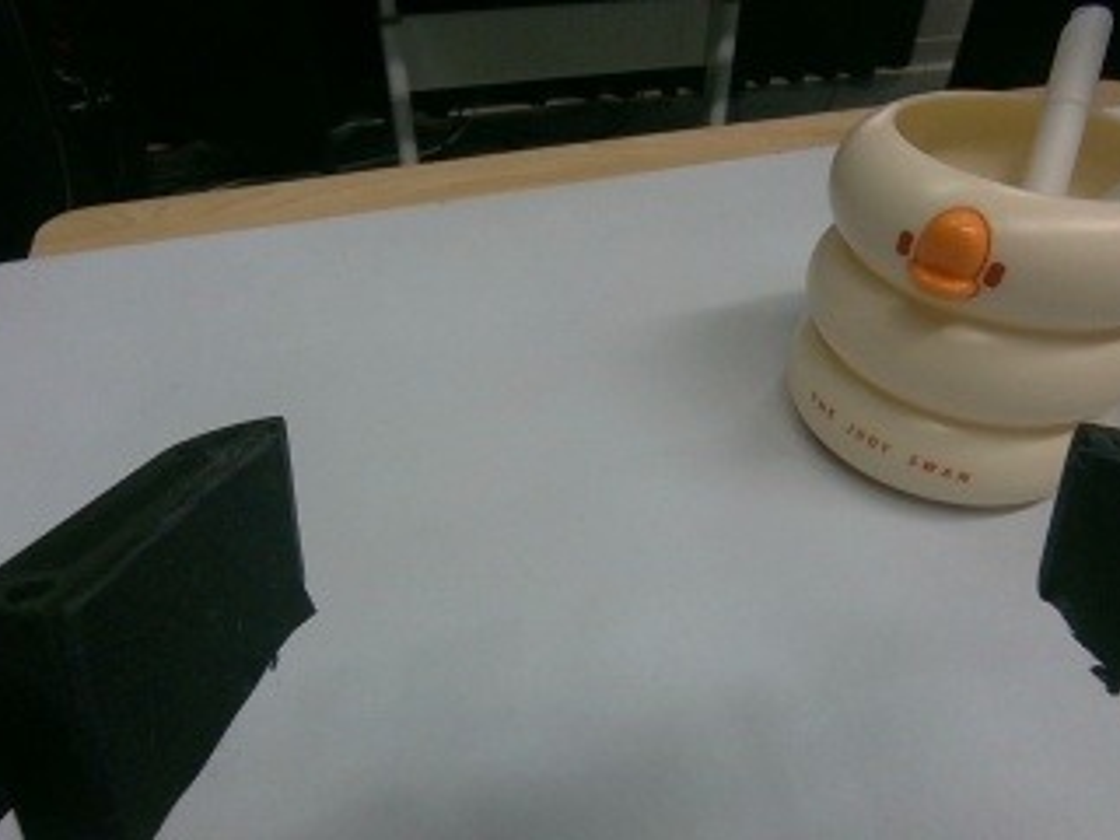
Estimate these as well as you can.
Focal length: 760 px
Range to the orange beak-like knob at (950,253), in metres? 0.181 metres.
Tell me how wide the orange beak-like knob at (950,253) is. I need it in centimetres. 1.6 centimetres.
